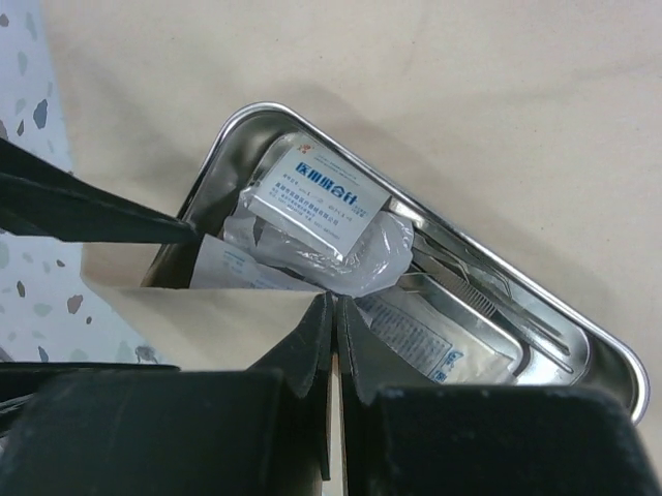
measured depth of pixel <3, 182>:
12.6 cm.
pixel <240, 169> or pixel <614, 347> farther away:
Pixel <240, 169>.
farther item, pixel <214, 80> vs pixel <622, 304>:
Pixel <214, 80>.
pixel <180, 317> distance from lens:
19.9 cm.
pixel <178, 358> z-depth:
20.7 cm.
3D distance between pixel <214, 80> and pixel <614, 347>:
26.1 cm.
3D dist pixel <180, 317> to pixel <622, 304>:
22.6 cm.
